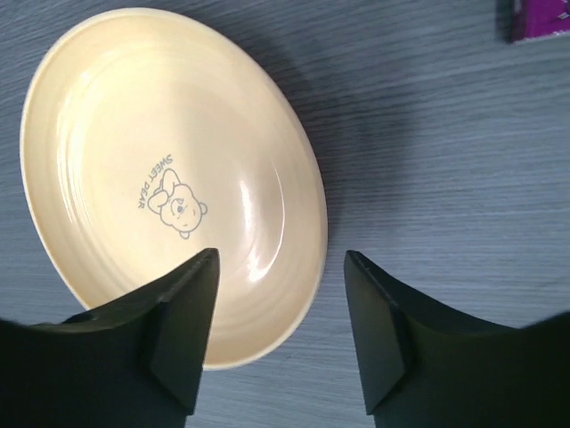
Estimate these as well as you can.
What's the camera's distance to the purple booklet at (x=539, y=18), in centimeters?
Looks like 11.2 cm.
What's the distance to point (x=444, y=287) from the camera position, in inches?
I'd say 7.1 in.
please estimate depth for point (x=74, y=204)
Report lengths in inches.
It's roughly 8.9 in from the lens.
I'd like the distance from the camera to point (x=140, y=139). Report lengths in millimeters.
The depth is 197 mm.
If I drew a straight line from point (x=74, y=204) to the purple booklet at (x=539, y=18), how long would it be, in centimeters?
They're about 25.4 cm apart.
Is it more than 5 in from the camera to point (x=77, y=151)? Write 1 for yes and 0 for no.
1
